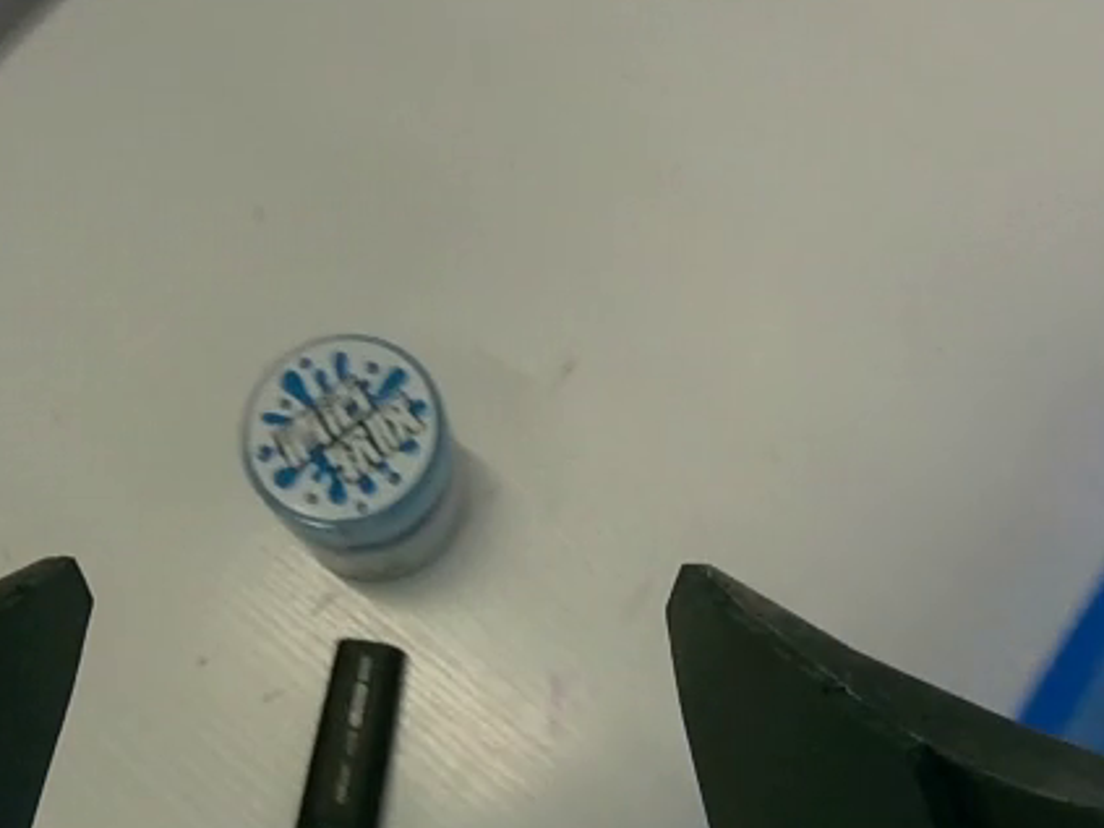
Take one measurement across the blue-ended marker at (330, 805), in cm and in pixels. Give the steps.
Actual span ≈ 2.5 cm
Edge pixels: (302, 800), (379, 814)
Span in the image = √((379 − 302)² + (814 − 800)²) = 78 px
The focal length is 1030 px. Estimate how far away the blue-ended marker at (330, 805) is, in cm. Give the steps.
Depth = focal length × actual span ÷ span in the image = 1030 × 2.5 ÷ 78 = 33.0 cm
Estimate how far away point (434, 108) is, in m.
0.43
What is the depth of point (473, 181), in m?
0.41
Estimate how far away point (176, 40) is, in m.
0.45
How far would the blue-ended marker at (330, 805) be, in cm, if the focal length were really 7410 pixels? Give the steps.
Depth = focal length × actual span ÷ span in the image = 7410 × 2.5 ÷ 78 = 237.5 cm
